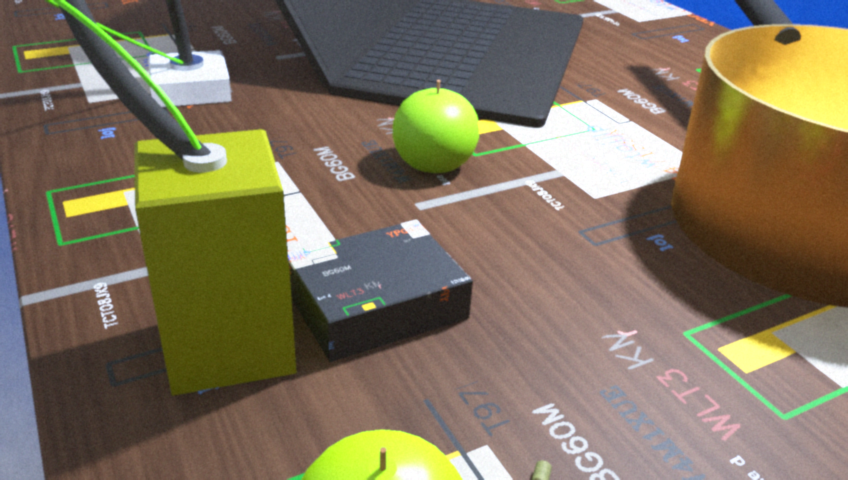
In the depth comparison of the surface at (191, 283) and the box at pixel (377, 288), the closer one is the surface at (191, 283).
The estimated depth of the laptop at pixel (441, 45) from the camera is 79.9 cm.
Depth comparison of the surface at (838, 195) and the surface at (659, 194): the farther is the surface at (659, 194).
